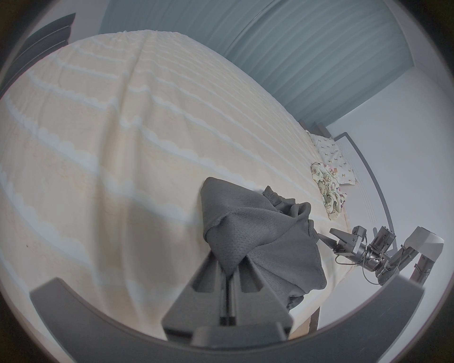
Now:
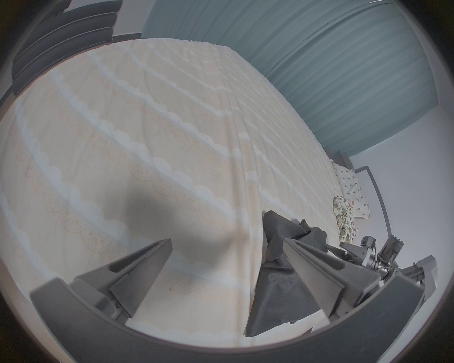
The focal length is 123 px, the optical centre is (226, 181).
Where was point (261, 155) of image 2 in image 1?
[170, 105]
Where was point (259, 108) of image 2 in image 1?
[190, 71]
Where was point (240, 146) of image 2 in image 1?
[129, 97]
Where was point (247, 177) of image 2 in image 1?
[130, 125]
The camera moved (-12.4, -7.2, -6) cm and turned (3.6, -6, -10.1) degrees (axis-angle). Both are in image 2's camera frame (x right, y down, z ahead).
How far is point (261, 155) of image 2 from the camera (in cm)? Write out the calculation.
Match in image 1: (170, 105)
Lens distortion: too large to triangulate
Depth ≈ 24.7 cm
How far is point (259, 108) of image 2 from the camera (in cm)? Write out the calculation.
Match in image 1: (190, 71)
Lens distortion: too large to triangulate
Depth ≈ 35.8 cm
